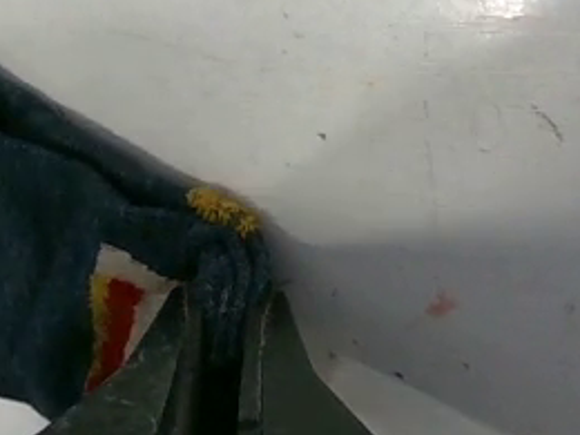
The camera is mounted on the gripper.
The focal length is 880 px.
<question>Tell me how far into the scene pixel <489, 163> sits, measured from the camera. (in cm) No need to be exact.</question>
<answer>11</answer>
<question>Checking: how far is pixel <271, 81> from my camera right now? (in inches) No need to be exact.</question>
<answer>5</answer>
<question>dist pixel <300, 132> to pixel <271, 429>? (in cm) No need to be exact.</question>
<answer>5</answer>
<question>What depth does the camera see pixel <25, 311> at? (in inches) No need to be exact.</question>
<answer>7</answer>
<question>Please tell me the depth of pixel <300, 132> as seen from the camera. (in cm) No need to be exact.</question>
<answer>13</answer>
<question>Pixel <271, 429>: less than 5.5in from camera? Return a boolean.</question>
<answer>true</answer>
